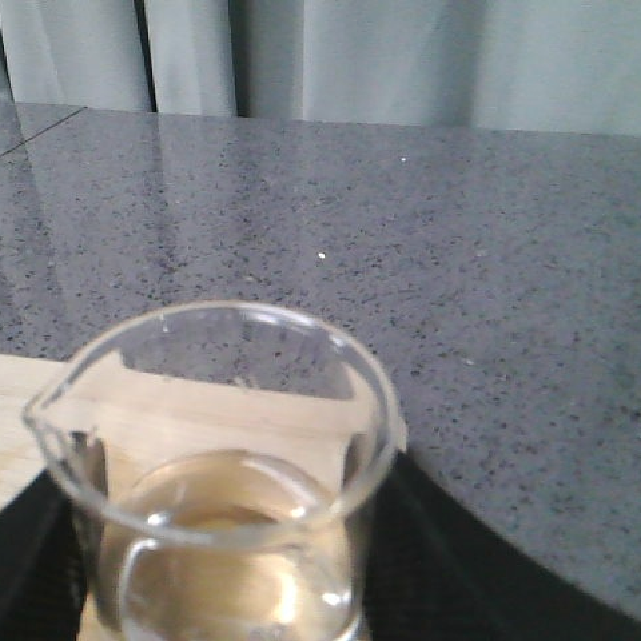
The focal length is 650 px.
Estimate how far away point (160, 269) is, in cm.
28.4
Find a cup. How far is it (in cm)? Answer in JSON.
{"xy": [221, 437], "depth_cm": 14.1}
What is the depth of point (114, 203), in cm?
34.8
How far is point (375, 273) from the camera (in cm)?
27.4
